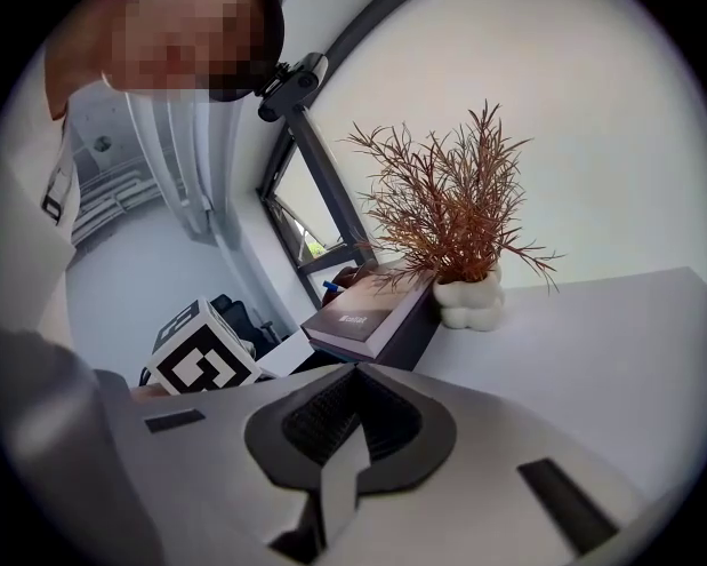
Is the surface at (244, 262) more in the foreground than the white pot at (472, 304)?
no
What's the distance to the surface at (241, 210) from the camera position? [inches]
51.5
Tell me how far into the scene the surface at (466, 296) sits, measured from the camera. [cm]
20.3
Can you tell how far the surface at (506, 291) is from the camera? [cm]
24.8
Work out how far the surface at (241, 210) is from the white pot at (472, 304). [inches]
68.0
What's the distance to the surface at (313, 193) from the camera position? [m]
1.162
